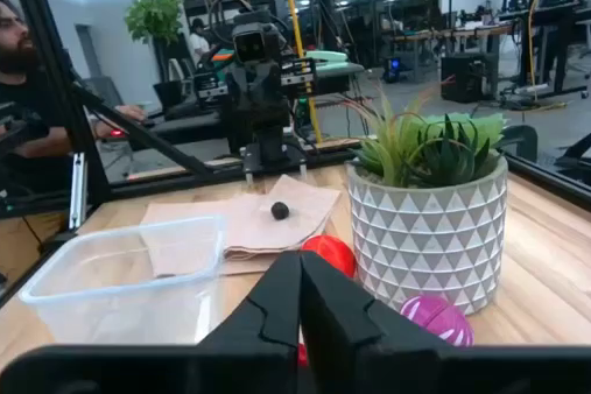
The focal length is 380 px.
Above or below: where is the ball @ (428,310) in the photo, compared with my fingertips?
In the photo, the ball @ (428,310) is below the fingertips.

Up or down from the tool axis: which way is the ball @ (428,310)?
For pointing at the ball @ (428,310), the required vertical shift in gripper coordinates is down.

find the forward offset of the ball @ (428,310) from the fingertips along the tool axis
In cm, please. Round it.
Approximately 14 cm.

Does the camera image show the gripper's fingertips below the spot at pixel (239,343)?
No.

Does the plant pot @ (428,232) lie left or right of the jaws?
Looks like right.

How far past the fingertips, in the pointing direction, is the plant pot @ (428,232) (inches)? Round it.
Close to 7 in.

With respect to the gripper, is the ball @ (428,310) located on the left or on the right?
Right, no doubt.

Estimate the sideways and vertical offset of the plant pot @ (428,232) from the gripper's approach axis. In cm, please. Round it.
It's 11 cm to the right and 7 cm down in the gripper's frame.

